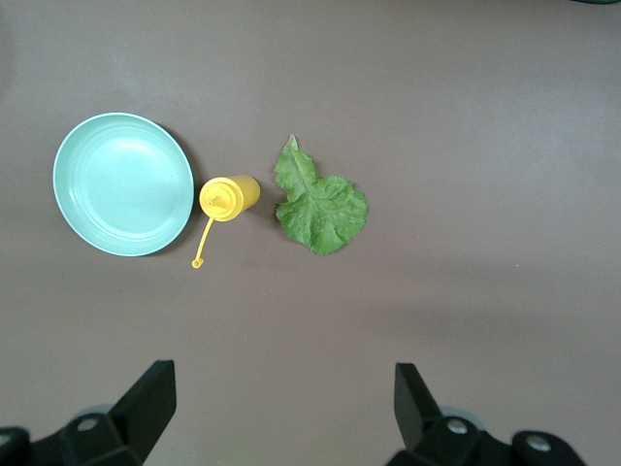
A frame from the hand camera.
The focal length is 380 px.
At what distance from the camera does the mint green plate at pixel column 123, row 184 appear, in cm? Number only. 53.8
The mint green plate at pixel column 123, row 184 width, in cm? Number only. 19.5
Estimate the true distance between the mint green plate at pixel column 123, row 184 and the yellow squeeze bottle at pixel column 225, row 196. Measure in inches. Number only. 9.2
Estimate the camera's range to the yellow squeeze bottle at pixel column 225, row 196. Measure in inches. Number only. 15.5
